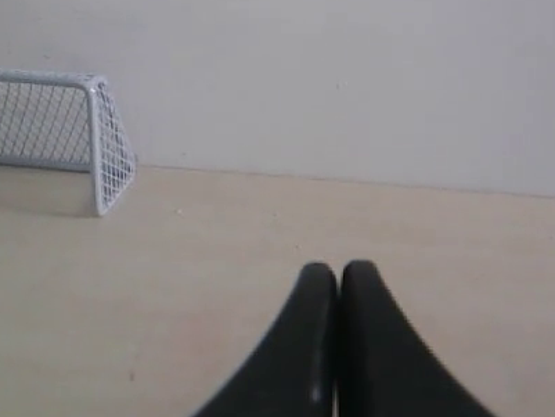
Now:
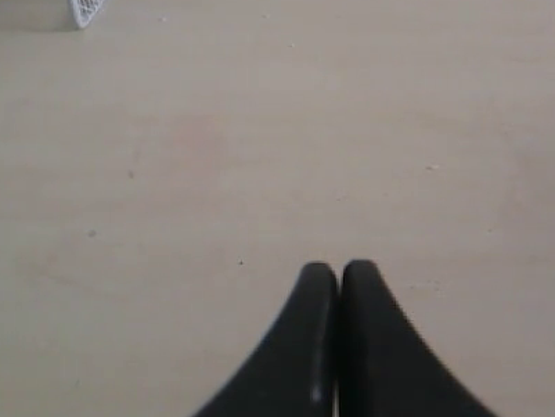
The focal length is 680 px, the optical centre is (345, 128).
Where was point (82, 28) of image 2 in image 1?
[101, 215]
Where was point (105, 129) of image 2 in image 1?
[111, 323]
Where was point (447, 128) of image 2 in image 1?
[446, 347]
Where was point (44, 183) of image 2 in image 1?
[45, 378]
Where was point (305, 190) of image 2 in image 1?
hidden
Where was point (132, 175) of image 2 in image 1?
[131, 375]
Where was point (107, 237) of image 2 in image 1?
out of view
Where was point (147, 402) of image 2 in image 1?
out of view
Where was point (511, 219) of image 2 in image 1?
out of view
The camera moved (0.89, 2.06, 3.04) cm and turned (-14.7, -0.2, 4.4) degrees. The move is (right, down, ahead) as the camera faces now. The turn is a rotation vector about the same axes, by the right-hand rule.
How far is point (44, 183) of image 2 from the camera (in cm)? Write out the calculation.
Same point in image 1: (45, 378)
Lens distortion: small
Corrected for the turn = (45, 378) rotated by (14.7, 0.2, -4.4) degrees = (78, 214)
Parallax in x = 78 - 44 = 34 px
Pixels from centre = 78 - 345 = -267 px
Depth = (focal length * move right - pixels from centre * move ahead) / parallax = (680 * 0.89 - (-267) * 3.04) / 34 = (605.2 - (-811.68)) / 34 = 1416.88 / 34 = 41.7 cm
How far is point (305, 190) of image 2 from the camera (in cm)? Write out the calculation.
Same point in image 1: hidden, so can't triangulate
Depth by eye ≈ 41.4 cm
